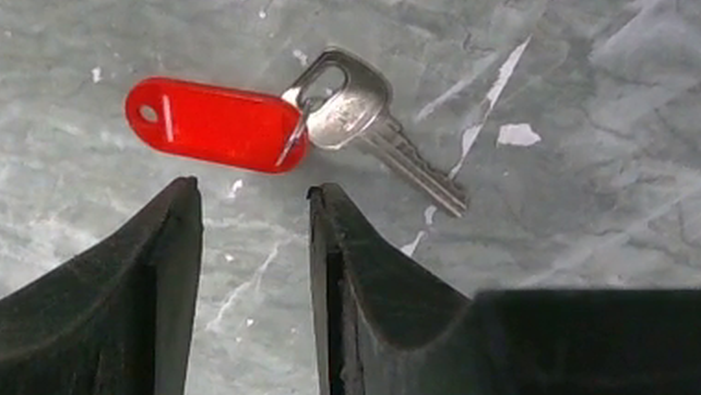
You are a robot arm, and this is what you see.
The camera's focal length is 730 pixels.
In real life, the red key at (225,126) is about 4.8 centimeters long.
